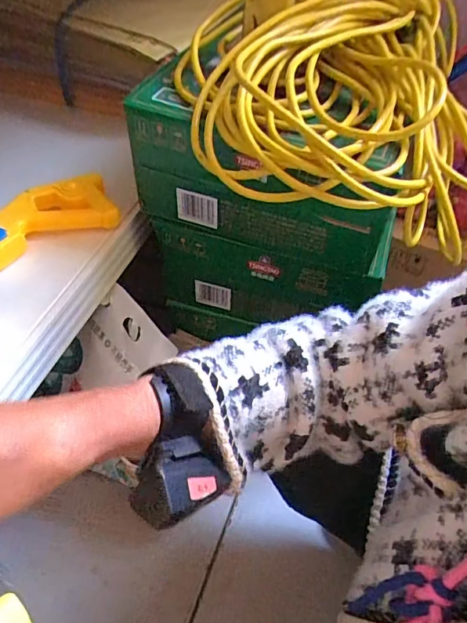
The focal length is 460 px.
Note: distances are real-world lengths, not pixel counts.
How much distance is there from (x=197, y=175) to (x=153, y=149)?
51 mm

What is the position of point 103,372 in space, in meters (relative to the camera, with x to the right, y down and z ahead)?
(-0.163, 0.078, 0.577)

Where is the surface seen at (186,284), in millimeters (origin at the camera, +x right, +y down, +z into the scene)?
(-60, -32, 603)

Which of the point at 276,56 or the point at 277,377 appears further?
the point at 276,56

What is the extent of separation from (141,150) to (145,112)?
0.121 ft

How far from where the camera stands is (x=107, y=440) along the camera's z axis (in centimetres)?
24.2

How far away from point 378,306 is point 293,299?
236 mm

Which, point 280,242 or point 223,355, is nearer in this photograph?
point 223,355

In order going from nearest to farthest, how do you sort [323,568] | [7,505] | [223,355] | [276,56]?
[7,505] → [223,355] → [276,56] → [323,568]

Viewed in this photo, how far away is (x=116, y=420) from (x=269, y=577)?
1.609ft

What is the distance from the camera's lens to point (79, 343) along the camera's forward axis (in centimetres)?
60.8

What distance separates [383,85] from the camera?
451 millimetres

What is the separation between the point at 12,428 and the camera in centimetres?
22.5

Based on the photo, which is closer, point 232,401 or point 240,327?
point 232,401

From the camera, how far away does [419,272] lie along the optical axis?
815 mm

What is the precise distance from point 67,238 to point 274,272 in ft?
0.78

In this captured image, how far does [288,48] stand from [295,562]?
0.61 m

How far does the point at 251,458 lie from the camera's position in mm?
324

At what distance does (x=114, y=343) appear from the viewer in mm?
573

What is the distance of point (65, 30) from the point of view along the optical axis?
68.9cm

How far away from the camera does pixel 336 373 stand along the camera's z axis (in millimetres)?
325

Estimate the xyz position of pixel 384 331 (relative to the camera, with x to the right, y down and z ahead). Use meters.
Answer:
(0.100, 0.014, 0.305)

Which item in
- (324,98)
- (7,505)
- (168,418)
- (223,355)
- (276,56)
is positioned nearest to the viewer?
(7,505)
